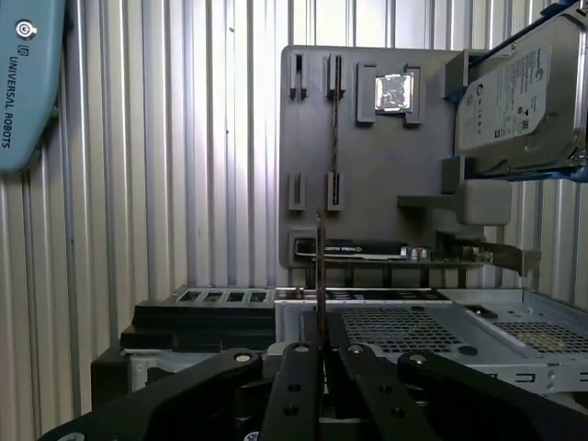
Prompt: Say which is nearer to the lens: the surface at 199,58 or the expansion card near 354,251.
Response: The expansion card near 354,251

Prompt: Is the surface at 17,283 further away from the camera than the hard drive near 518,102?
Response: Yes

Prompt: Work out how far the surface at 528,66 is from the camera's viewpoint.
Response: ~24.9 centimetres

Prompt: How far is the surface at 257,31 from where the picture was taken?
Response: ~34.6 centimetres

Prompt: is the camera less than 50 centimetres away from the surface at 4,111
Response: Yes

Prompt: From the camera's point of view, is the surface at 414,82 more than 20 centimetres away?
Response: Yes

